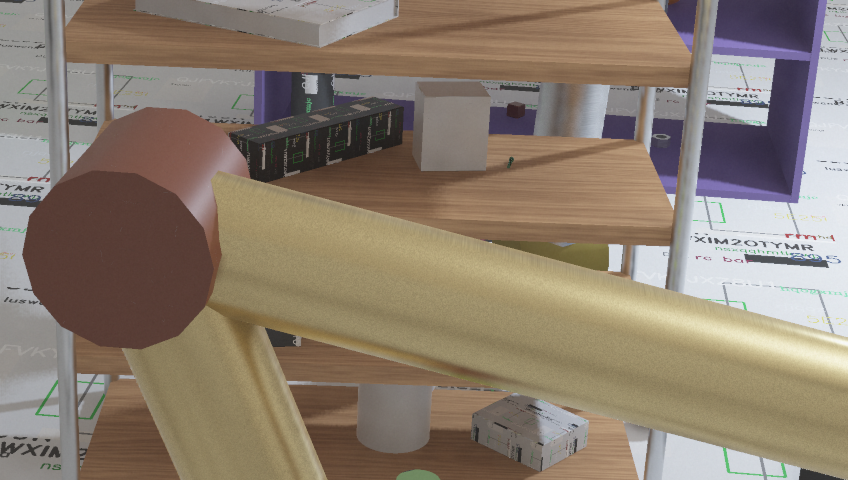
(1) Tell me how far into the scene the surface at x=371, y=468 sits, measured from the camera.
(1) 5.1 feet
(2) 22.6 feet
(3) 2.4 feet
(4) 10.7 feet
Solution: 1
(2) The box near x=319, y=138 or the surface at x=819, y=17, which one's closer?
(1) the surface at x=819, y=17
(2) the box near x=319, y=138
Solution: 2
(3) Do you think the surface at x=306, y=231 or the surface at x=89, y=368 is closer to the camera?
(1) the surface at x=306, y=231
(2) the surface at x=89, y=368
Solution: 1
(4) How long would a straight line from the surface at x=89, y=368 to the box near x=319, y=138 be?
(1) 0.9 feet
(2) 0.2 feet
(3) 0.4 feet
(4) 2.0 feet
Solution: 1
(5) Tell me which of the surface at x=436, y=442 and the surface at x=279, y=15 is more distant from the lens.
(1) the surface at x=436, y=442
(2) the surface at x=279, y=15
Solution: 1
